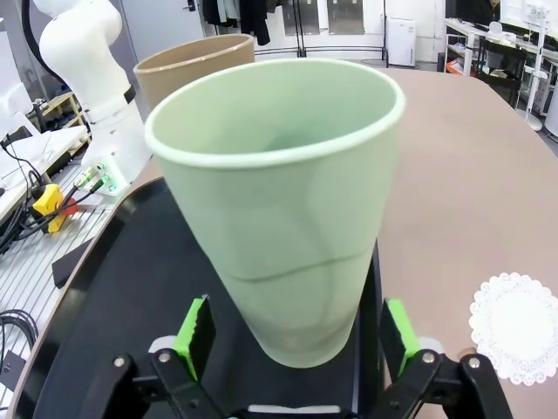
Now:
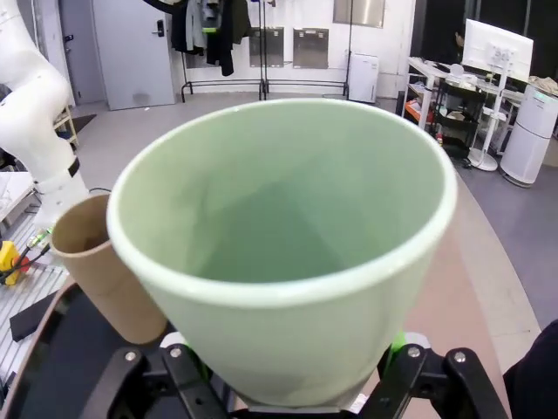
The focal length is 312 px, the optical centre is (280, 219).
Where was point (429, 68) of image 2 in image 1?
[467, 27]
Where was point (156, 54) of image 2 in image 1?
[188, 28]
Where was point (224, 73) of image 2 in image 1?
[260, 43]
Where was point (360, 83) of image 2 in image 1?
[398, 47]
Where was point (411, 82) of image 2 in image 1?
[450, 43]
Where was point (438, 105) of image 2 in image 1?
[480, 63]
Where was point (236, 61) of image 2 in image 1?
[271, 30]
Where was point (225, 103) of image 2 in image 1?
hidden
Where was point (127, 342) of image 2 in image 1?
hidden
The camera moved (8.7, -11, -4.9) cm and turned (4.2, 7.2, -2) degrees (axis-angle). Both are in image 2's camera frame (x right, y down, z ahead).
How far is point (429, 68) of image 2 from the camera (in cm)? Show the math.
In image 1: (467, 27)
Lens distortion: too large to triangulate
Depth ≈ 239.7 cm
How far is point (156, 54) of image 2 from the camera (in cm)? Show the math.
In image 1: (188, 28)
Lens distortion: too large to triangulate
Depth ≈ 322.1 cm
